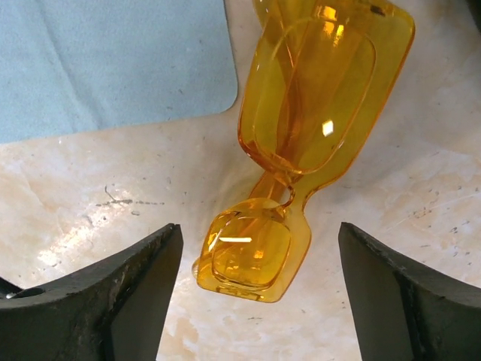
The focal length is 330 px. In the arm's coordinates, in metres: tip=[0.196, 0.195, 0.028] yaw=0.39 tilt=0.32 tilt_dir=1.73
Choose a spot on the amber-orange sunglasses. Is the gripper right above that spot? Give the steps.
Amber-orange sunglasses: at (303, 135)
Where the gripper would land: (258, 207)
Offset right in the image ≈ 0.015 m
Offset up in the image ≈ 0.050 m
Image right, in the arm's axes = (cos(yaw), sin(yaw)) = (cos(0.39), sin(0.39)) = (0.925, 0.380)
Image up, in the arm's axes = (-sin(yaw), cos(yaw)) = (-0.380, 0.925)
Move = offset right * image right + offset up * image up = 0.015 * (0.925, 0.380) + 0.050 * (-0.380, 0.925) = (-0.005, 0.052) m
New position = tip + move = (0.196, 0.195) + (-0.005, 0.052) = (0.191, 0.247) m
Distance to move = sqrt((-0.005)^2 + 0.052^2) = 0.052 m
Lined up (within 0.02 m)? 0.052 >= 0.02, so no
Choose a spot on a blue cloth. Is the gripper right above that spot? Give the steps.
Blue cloth: at (86, 60)
Where the gripper would land: (258, 207)
Offset right in the image ≈ -0.063 m
Offset up in the image ≈ 0.070 m
Image right, in the arm's axes = (cos(yaw), sin(yaw)) = (cos(0.39), sin(0.39)) = (0.925, 0.380)
Image up, in the arm's axes = (-sin(yaw), cos(yaw)) = (-0.380, 0.925)
Move = offset right * image right + offset up * image up = -0.063 * (0.925, 0.380) + 0.070 * (-0.380, 0.925) = (-0.085, 0.041) m
New position = tip + move = (0.196, 0.195) + (-0.085, 0.041) = (0.111, 0.236) m
Distance to move = sqrt((-0.085)^2 + 0.041^2) = 0.094 m
Lined up (within 0.02 m)? 0.094 >= 0.02, so no
